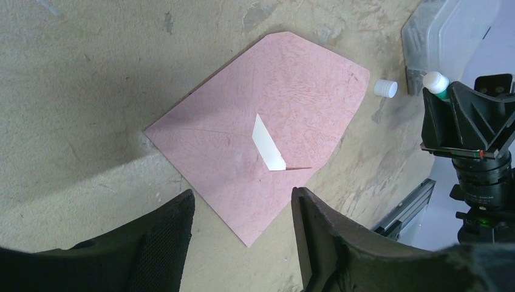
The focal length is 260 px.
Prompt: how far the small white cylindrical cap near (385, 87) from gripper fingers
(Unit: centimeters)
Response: 25.0

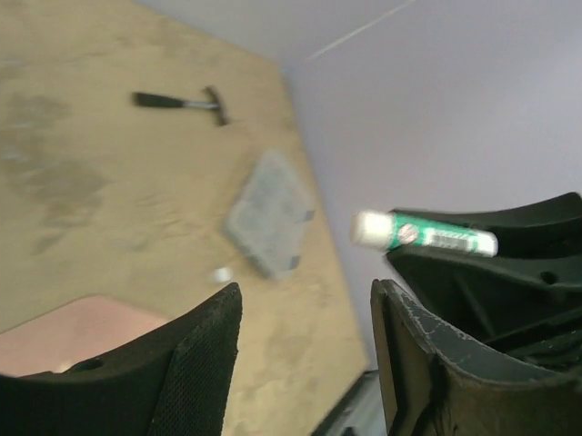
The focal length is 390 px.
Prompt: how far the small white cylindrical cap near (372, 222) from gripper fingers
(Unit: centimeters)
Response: 5.0

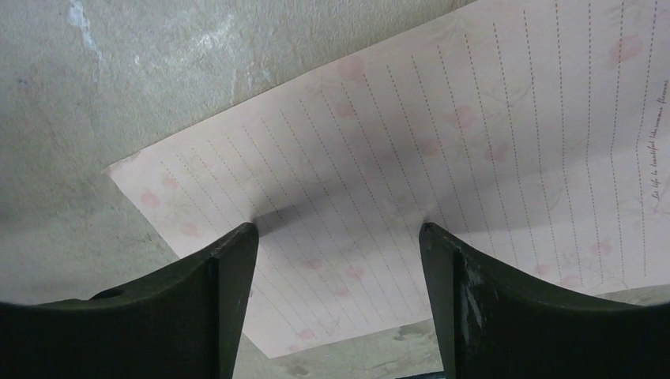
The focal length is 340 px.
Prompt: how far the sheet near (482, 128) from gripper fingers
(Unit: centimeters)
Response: 7.7

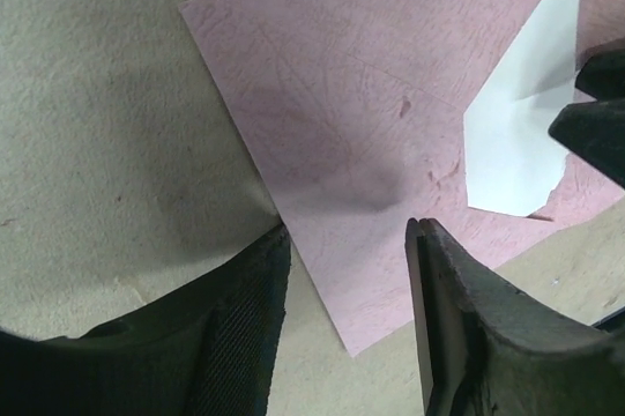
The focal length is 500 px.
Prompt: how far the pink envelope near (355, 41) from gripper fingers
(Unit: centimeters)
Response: 5.7

